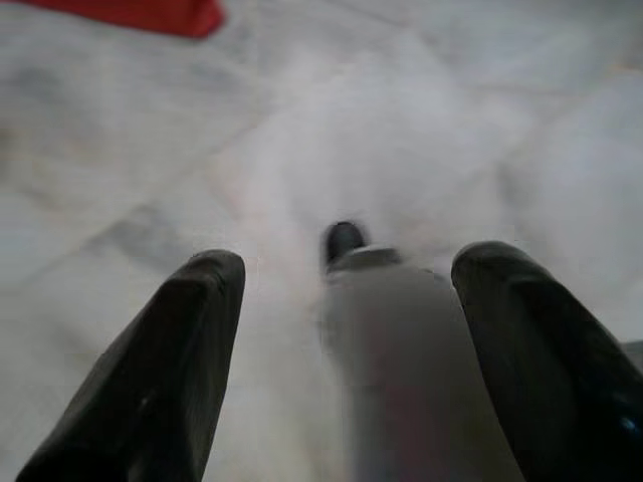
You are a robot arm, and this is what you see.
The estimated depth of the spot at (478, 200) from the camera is 0.59 meters.
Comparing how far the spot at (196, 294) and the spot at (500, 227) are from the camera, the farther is the spot at (500, 227).
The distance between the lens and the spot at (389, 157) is 0.60 meters.
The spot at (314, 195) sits 0.60 meters from the camera.
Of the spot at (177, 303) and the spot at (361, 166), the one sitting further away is the spot at (361, 166).
